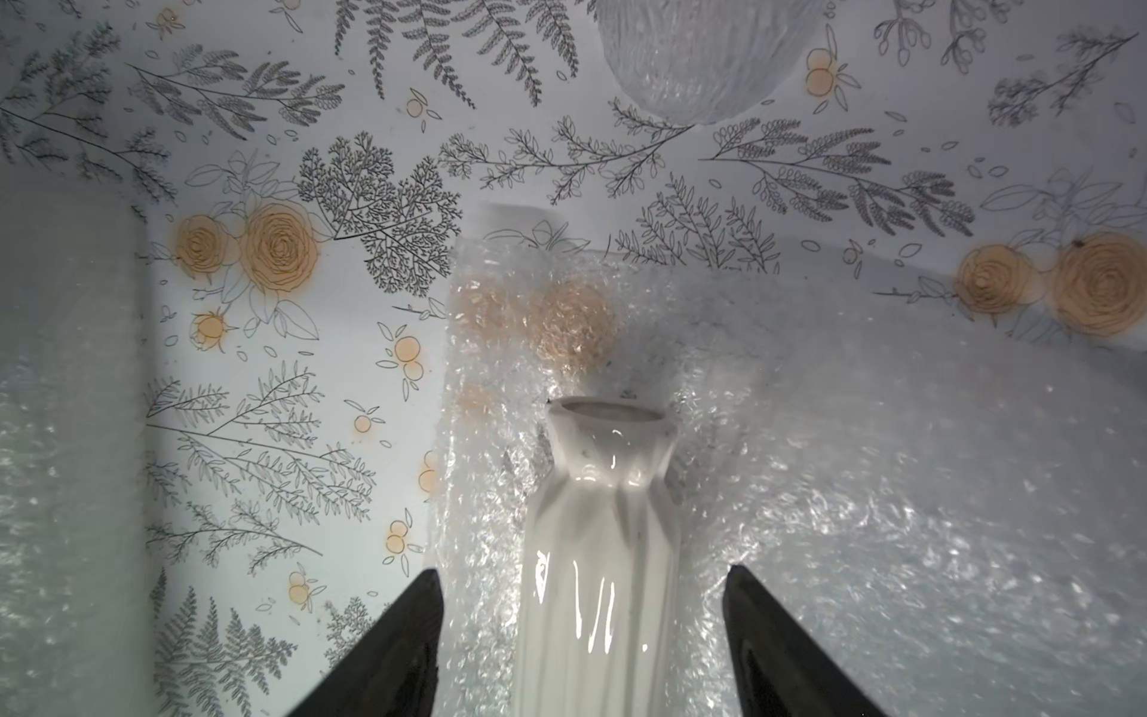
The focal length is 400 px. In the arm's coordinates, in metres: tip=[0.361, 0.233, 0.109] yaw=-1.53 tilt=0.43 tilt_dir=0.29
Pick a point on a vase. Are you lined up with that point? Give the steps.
Vase: pixel (598, 483)
Where the gripper would land: (594, 516)
Error right in the image ≈ 0.000 m
Error up in the image ≈ 0.010 m
Image right, in the arm's axes = (cos(yaw), sin(yaw)) = (cos(-1.53), sin(-1.53)) = (0.041, -0.999)
Image up, in the arm's axes = (-sin(yaw), cos(yaw)) = (0.999, 0.041)
Move = error right × image right + error up × image up = 0.000 × (0.041, -0.999) + 0.010 × (0.999, 0.041) = (0.010, 0.000) m
Target = tip + move = (0.361, 0.233) + (0.010, 0.000) = (0.371, 0.233) m
Distance to move = √(0.010² + 0.000²) = 0.010 m
Lined up (within 0.02 m)? 0.010 < 0.02, so yes
